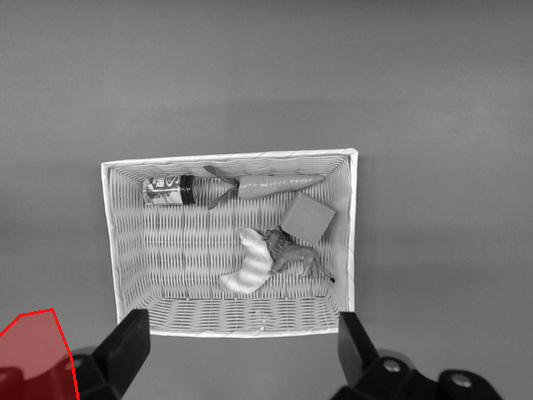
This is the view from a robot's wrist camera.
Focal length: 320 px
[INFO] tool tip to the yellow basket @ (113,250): 0.422 metres
